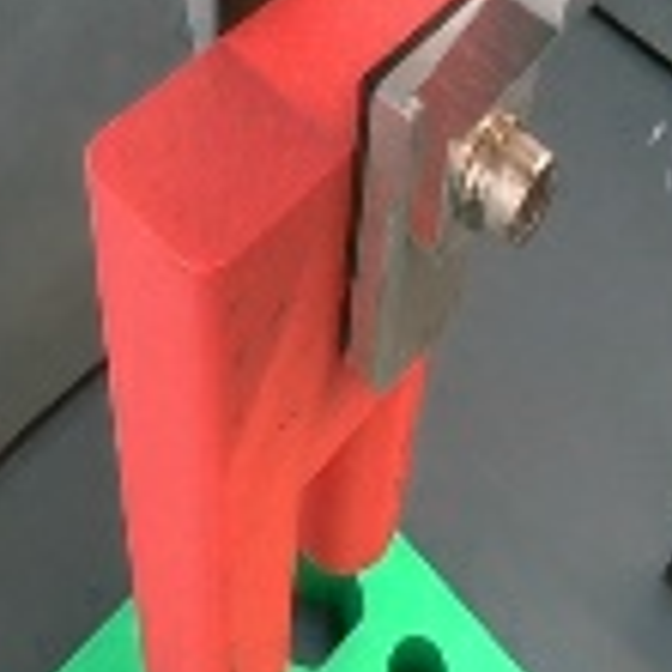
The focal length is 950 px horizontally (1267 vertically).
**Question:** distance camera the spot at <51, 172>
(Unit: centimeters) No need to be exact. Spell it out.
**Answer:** Forty-seven centimetres

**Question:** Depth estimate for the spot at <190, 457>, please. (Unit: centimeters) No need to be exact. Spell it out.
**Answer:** Fourteen centimetres

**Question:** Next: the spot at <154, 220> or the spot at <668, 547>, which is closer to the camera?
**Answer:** The spot at <154, 220>

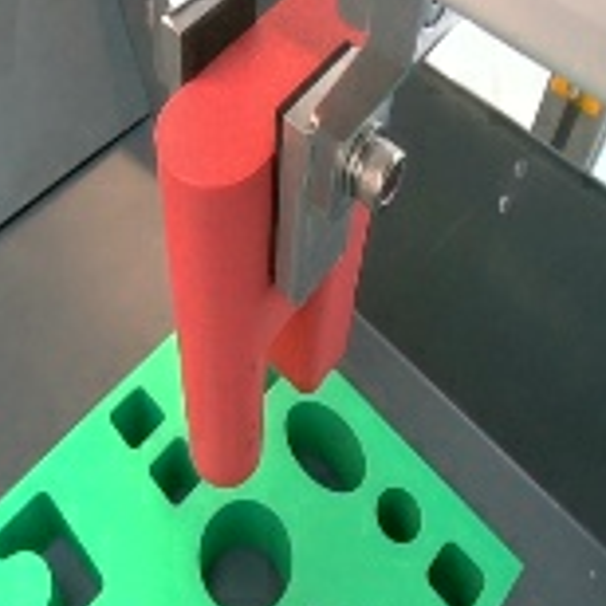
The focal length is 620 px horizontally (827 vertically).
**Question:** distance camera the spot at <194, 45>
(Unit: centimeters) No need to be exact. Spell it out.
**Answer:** Thirteen centimetres

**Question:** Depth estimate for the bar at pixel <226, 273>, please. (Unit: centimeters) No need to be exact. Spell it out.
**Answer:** Thirteen centimetres

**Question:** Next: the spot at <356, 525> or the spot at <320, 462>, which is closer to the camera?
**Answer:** The spot at <356, 525>

